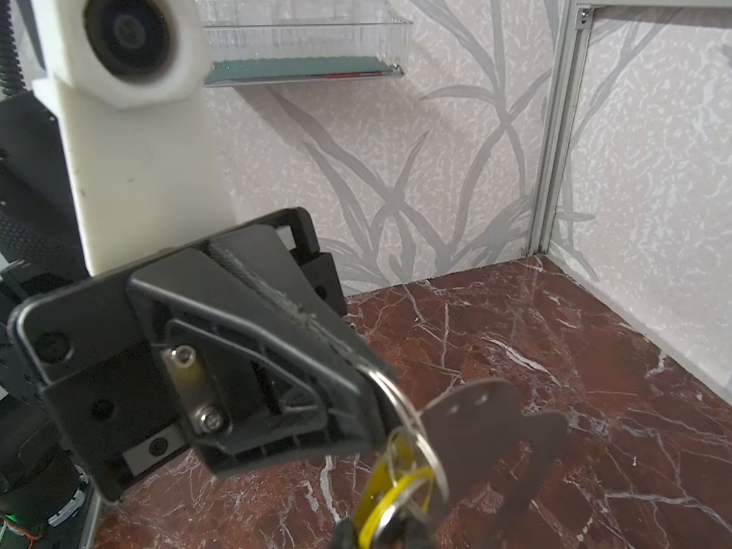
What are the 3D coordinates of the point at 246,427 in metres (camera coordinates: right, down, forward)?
(-0.036, 0.044, 0.127)

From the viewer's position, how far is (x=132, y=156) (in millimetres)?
127

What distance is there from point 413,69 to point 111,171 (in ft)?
1.975

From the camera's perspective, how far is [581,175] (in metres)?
0.717

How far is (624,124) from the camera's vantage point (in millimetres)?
620

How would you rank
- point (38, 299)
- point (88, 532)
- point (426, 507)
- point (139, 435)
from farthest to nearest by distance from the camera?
point (88, 532)
point (139, 435)
point (38, 299)
point (426, 507)

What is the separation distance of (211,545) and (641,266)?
65.9 centimetres

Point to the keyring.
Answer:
(493, 433)

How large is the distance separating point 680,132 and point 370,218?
0.450m

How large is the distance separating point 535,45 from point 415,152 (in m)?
0.240

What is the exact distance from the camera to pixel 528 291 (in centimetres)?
69.5

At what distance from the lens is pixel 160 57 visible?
0.118 meters

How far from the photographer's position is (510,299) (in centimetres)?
68.1

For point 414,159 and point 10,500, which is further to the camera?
point 414,159

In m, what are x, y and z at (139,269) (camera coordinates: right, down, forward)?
(-0.065, -0.001, 0.122)

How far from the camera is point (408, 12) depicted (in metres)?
0.611

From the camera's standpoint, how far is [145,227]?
13.9cm

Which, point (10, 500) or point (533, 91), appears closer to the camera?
point (10, 500)
